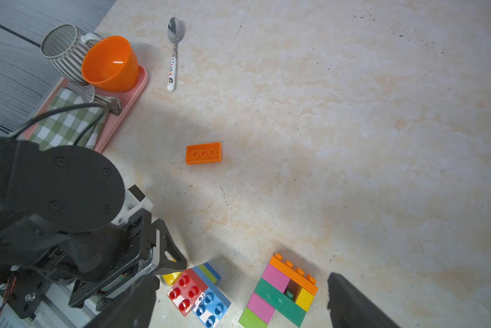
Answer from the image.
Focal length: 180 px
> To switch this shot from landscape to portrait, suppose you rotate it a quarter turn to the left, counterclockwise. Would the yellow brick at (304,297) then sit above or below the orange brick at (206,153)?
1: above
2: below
1
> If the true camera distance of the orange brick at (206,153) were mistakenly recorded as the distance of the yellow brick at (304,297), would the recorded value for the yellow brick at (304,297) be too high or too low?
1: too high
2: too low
1
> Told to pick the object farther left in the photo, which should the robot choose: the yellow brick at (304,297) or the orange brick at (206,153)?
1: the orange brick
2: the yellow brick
1
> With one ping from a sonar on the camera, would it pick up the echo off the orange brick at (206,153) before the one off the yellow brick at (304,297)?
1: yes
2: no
2
